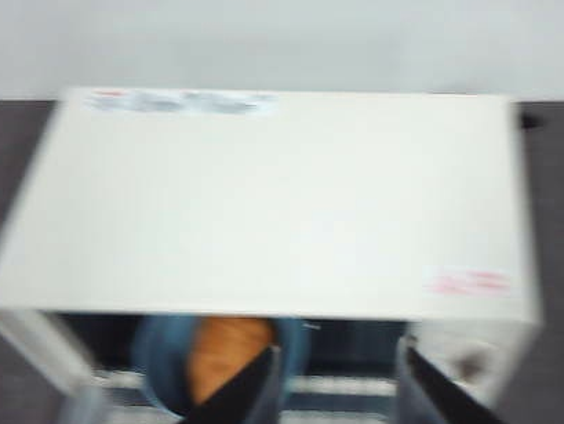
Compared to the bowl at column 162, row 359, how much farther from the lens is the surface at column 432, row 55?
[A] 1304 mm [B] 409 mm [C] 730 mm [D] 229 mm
[D]
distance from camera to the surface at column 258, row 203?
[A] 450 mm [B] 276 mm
[A]
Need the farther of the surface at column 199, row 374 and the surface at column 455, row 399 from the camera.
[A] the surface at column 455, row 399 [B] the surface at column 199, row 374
[B]
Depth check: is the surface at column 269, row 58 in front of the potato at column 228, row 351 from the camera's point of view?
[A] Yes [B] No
[B]
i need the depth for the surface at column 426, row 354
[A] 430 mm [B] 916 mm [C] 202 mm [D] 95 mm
[A]
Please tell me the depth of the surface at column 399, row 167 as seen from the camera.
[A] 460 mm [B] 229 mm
[A]
